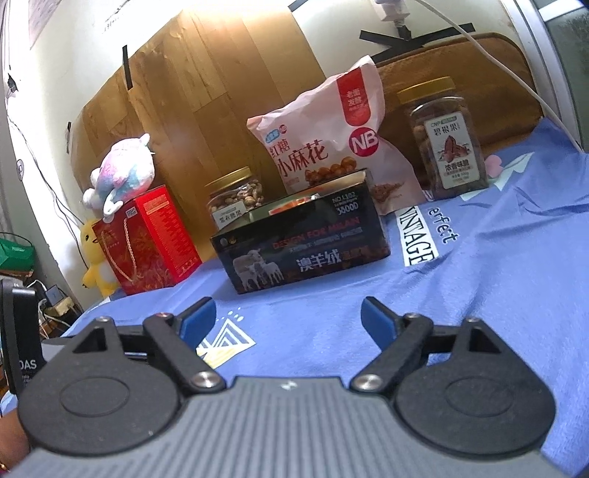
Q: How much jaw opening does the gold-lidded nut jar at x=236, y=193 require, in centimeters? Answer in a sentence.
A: The gold-lidded nut jar at x=236, y=193 measures 10.0 cm across.
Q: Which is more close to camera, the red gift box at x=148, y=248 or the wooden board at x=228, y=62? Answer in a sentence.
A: Depth-wise, of the red gift box at x=148, y=248 and the wooden board at x=228, y=62, the nearer is the wooden board.
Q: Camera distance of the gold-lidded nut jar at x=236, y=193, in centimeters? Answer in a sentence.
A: The gold-lidded nut jar at x=236, y=193 has a depth from the camera of 45.1 cm.
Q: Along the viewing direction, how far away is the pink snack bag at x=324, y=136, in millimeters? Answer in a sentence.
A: The camera is separated from the pink snack bag at x=324, y=136 by 381 mm.
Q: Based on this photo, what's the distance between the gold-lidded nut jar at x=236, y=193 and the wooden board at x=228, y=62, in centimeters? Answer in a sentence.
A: The actual distance between the gold-lidded nut jar at x=236, y=193 and the wooden board at x=228, y=62 is close to 25.7 cm.
